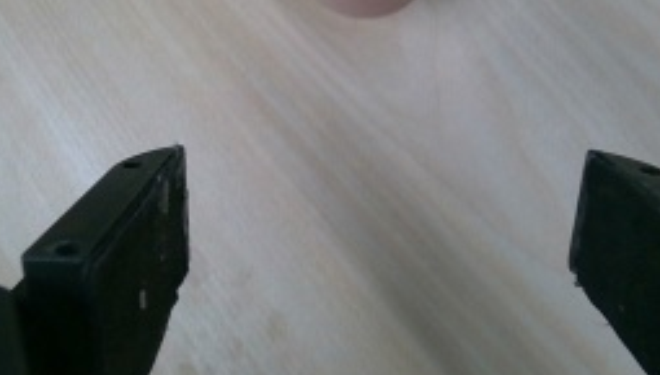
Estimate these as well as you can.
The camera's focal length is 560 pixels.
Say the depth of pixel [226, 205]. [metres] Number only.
0.170
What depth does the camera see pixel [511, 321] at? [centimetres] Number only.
16.2
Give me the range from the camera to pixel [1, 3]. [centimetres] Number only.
18.0
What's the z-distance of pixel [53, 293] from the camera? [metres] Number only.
0.066
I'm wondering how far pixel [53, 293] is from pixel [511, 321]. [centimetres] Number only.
12.9
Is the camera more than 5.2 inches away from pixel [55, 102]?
Yes.
